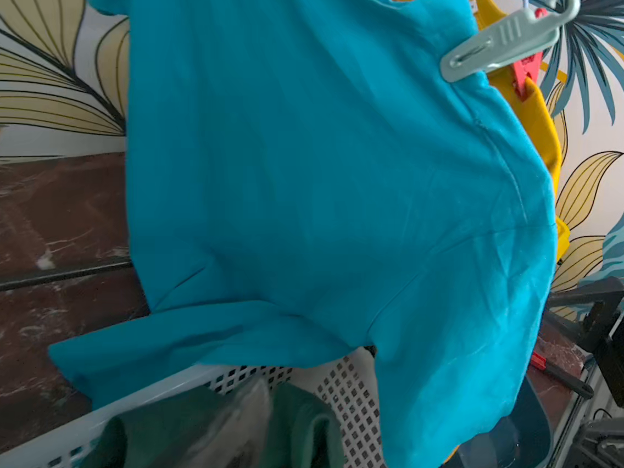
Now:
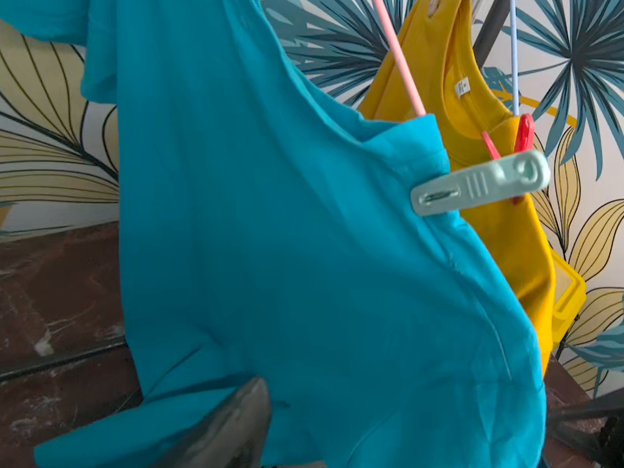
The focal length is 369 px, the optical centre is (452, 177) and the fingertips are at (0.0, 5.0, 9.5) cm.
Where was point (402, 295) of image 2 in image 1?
[425, 165]
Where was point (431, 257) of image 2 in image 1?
[457, 120]
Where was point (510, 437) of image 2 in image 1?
[525, 269]
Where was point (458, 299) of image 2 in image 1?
[481, 156]
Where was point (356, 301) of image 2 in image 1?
[378, 180]
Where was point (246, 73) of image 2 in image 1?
out of view
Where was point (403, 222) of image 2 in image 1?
[430, 91]
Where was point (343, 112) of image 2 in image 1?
out of view
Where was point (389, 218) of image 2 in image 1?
[417, 89]
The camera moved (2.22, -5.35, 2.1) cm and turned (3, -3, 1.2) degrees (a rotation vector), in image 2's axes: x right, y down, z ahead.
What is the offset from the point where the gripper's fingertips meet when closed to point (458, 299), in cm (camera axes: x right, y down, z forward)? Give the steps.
Match in image 1: (481, 156)
Lens distortion: small, but non-square pixels can throw off triangulation
Depth ~ 17.0 cm
Right of the camera ~ 0.3 cm
Down from the camera ~ 5.2 cm
From the fingertips = (right, down, depth) - fingertips = (0.3, 5.2, 17.0) - (0.0, 5.0, 9.5) = (0.3, 0.2, 7.5) cm
If I closed now, would that point be between the fingertips? no
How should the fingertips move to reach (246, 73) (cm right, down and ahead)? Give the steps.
Match in image 1: out of view, so can't triangulate
Depth ~ 21.7 cm
Right of the camera ~ -12.1 cm
Down from the camera ~ -5.8 cm
From the fingertips = (right, down, depth) - fingertips = (-12.1, -5.8, 21.7) - (0.0, 5.0, 9.5) = (-12.1, -10.8, 12.2) cm
If I closed now, would that point be between the fingertips? no
